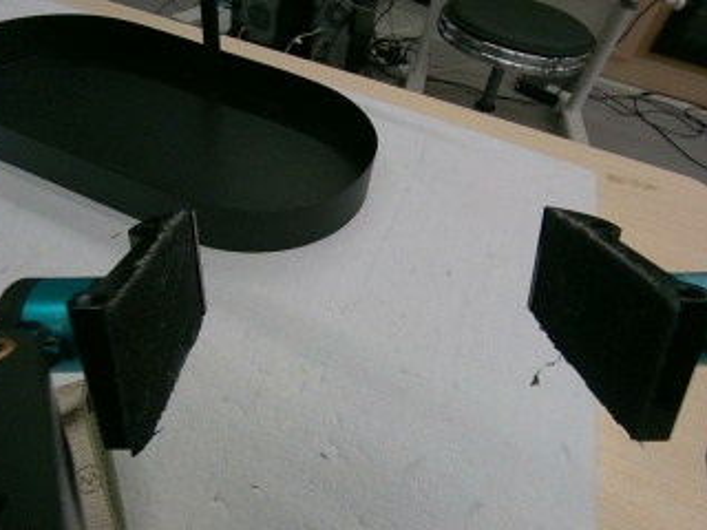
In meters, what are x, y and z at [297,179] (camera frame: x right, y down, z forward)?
(-0.037, -0.055, 0.309)

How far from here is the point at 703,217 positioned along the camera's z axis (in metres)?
0.391

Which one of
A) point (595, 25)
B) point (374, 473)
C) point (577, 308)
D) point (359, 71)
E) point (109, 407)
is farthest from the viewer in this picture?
point (359, 71)

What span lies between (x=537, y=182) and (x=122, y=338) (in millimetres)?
336

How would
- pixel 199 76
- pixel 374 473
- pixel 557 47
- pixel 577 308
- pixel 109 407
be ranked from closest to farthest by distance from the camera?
pixel 109 407, pixel 577 308, pixel 374 473, pixel 199 76, pixel 557 47

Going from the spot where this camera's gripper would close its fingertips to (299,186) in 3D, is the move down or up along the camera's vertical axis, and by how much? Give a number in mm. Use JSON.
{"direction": "up", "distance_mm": 56}

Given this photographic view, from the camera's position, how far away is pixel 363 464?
18.9 centimetres

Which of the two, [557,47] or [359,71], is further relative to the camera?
[359,71]

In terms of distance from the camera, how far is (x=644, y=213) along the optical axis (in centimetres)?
37.9

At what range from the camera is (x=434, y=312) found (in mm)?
251

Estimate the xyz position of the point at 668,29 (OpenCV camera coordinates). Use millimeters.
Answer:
(1316, -987, 2068)

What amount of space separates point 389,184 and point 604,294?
24.3cm

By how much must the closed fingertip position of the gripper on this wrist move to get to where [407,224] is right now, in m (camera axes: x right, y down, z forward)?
(0.030, -0.031, 0.184)

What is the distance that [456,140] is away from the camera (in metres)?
0.379

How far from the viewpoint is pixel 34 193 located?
261 millimetres

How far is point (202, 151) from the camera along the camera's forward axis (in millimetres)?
313

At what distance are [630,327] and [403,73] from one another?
1.978 m

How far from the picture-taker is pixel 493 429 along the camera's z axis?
8.26 inches

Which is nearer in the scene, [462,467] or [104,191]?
[462,467]

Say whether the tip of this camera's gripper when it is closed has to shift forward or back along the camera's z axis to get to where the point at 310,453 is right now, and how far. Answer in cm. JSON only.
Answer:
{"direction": "forward", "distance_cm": 7.6}

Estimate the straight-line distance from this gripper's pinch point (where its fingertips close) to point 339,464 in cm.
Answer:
10.4

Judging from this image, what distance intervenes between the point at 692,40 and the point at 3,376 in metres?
2.645

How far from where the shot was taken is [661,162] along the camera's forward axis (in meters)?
1.778

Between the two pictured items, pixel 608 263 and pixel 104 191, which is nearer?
pixel 608 263

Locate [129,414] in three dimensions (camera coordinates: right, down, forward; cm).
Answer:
(-3.6, 2.4, 7.6)

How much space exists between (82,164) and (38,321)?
20.1 centimetres

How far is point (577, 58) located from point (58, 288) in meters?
1.054
